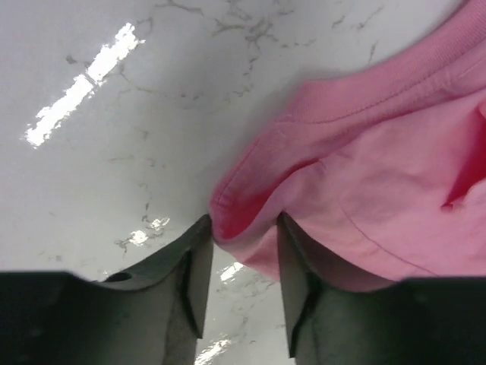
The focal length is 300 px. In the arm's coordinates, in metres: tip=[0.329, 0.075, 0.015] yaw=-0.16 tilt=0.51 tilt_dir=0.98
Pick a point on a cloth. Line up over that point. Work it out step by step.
Cloth: at (372, 159)
Spot straight below the gripper: (243, 221)
Offset right in the image ≈ 0.064 m
Offset up in the image ≈ 0.029 m
Image right, in the arm's axes = (cos(yaw), sin(yaw)) = (cos(-0.16), sin(-0.16)) = (0.987, -0.159)
Image up, in the arm's axes = (-sin(yaw), cos(yaw)) = (0.159, 0.987)
Move = offset right * image right + offset up * image up = 0.064 * (0.987, -0.159) + 0.029 * (0.159, 0.987) = (0.068, 0.018) m
Goal = tip + move = (0.329, 0.075) + (0.068, 0.018) = (0.397, 0.093) m
Distance to move = sqrt(0.068^2 + 0.018^2) = 0.070 m
Lined up already (within 0.02 m)? 0.070 >= 0.02, so no
